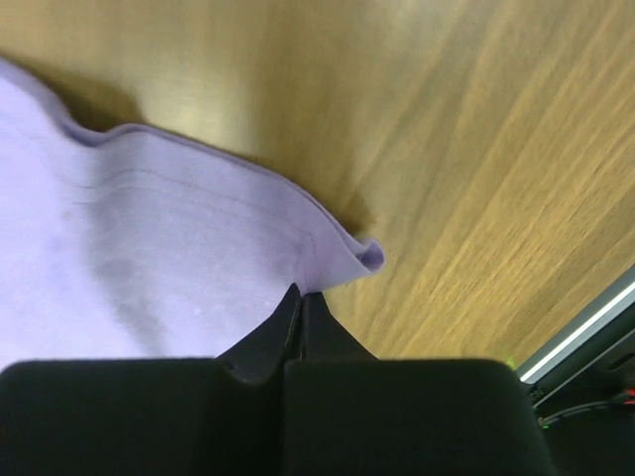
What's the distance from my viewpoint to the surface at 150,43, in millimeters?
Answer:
That's 100 millimeters.
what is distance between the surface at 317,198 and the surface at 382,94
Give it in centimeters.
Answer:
~4.0 centimeters
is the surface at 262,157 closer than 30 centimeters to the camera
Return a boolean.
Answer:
True
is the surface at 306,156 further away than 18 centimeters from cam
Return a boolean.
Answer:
False
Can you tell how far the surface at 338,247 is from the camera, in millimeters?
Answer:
The camera is 140 millimeters from the surface at 338,247.
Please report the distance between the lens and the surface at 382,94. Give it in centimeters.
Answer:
Its depth is about 11.2 centimeters.
